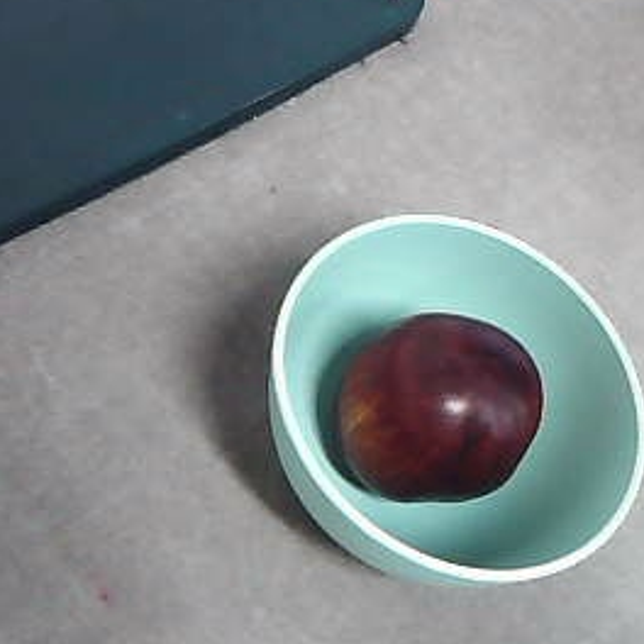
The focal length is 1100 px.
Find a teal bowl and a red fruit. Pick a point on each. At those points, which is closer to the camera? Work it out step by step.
Teal bowl: pixel (398, 267), depth ≈ 36.8 cm
Red fruit: pixel (442, 396), depth ≈ 32.3 cm
Depths: 32.3 < 36.8
Closer: red fruit
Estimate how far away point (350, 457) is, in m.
0.35
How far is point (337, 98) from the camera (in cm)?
42.8
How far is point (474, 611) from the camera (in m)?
0.36
